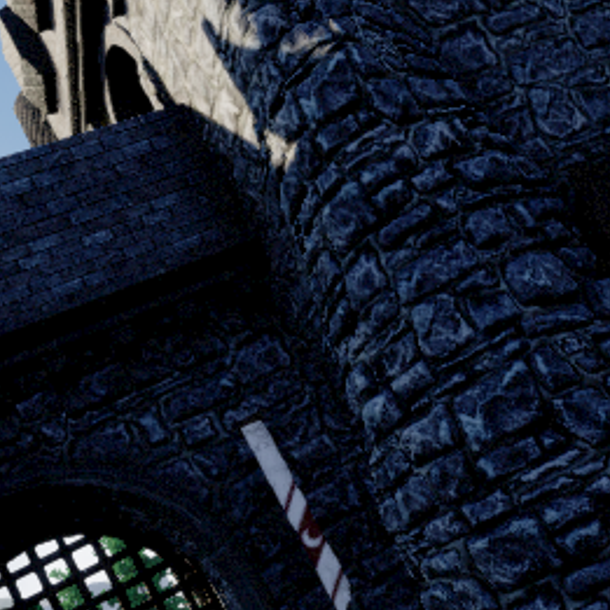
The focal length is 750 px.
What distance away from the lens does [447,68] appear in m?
9.98

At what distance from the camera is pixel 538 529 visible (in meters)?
7.15

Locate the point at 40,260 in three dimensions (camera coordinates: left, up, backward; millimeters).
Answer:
(3710, 553, -10657)

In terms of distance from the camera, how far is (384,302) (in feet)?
27.7

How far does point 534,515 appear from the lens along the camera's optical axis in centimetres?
723

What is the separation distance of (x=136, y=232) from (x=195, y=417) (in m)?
2.84

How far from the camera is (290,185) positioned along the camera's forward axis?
31.8 ft

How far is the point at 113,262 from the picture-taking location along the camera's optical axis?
430 inches

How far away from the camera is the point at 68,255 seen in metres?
10.8

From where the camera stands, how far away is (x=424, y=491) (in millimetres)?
8037

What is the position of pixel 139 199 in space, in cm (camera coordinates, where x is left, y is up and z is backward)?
(247, 148, -1143)

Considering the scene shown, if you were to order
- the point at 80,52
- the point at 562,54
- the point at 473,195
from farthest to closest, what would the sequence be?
the point at 80,52 → the point at 562,54 → the point at 473,195

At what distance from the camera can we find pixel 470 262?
8.08 meters

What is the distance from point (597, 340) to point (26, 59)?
45.0 feet

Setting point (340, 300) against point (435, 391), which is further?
point (340, 300)

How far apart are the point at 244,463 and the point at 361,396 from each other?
2576mm

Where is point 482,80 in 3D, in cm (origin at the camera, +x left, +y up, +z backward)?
(-229, 280, -1021)

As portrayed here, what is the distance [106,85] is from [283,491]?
945 cm

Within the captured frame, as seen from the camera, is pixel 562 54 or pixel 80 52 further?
pixel 80 52

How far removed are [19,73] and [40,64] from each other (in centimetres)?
91

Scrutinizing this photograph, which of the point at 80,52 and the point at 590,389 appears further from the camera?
the point at 80,52

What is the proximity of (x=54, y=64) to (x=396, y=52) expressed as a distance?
9713mm

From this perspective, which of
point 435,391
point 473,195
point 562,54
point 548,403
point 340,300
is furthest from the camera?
point 562,54
